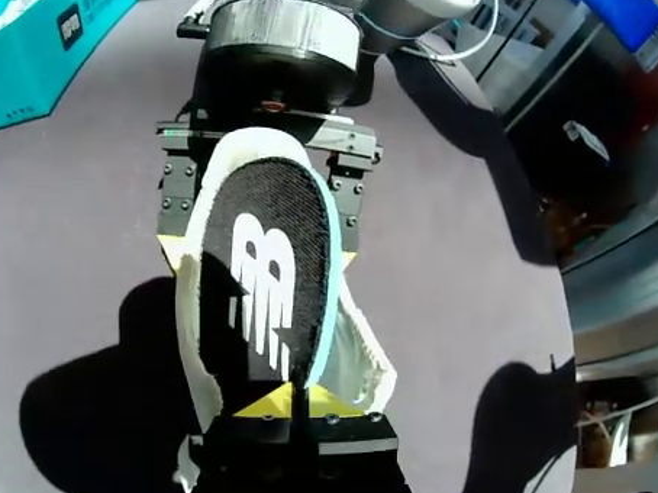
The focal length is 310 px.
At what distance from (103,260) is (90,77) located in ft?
0.887

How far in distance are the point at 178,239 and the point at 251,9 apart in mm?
129

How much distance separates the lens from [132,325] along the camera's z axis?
0.584 feet

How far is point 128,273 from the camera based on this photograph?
19.1 centimetres

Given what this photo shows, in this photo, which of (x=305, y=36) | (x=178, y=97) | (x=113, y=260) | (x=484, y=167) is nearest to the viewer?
(x=305, y=36)

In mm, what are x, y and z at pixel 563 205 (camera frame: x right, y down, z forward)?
(1619, -311, 1650)

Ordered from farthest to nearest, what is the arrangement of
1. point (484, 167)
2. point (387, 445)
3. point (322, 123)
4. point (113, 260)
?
point (484, 167) → point (113, 260) → point (322, 123) → point (387, 445)

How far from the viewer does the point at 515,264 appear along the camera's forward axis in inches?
11.97

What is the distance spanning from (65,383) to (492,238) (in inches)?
16.44

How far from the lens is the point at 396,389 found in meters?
0.213

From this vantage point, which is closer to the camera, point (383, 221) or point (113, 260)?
point (113, 260)

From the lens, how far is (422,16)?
20.8cm

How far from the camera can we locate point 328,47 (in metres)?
0.096

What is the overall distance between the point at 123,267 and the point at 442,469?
303mm

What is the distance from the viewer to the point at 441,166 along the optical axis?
32.9 centimetres

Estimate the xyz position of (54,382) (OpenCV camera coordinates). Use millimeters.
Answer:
(-198, 96, 139)

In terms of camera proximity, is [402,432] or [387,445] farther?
[402,432]

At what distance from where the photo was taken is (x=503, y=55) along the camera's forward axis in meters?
1.313

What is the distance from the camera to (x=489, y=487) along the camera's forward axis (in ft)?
0.635

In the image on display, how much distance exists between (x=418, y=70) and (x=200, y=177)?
0.411 metres

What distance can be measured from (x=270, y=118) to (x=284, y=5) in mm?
73

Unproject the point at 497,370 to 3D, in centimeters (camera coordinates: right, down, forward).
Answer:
(16.5, 11.4, 24.5)

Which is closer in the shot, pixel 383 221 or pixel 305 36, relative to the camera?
pixel 305 36
